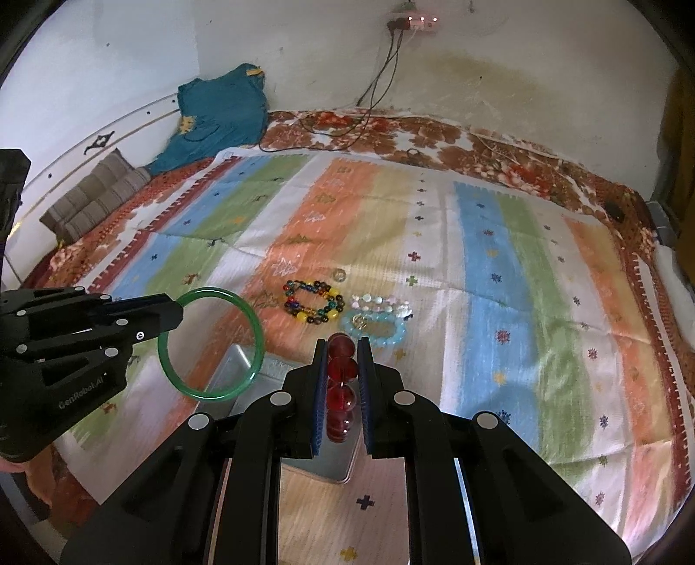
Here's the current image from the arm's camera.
[INFO] camera-to-point at (x=186, y=194) distance (mm): 558
[INFO] depth to the point at (x=556, y=421) (mm): 217
[INFO] camera depth of the point at (x=375, y=238) (mm): 427
